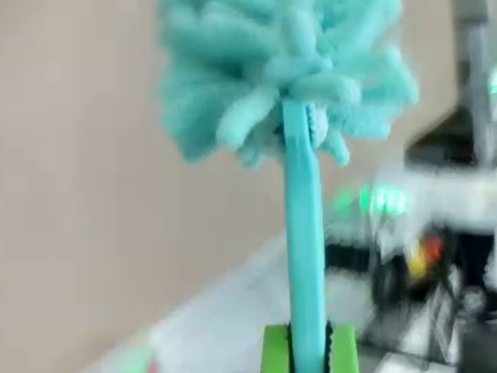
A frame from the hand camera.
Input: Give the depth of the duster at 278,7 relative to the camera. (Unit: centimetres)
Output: 13.5 centimetres
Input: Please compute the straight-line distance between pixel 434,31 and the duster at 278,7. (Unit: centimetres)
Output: 96.8 centimetres
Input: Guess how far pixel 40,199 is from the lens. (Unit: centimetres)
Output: 37.9 centimetres
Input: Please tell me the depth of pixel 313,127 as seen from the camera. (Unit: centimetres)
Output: 13.8 centimetres
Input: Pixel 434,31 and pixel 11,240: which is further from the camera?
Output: pixel 434,31
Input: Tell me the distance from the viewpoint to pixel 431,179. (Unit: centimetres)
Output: 104.8 centimetres
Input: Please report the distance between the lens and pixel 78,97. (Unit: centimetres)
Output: 39.8 centimetres
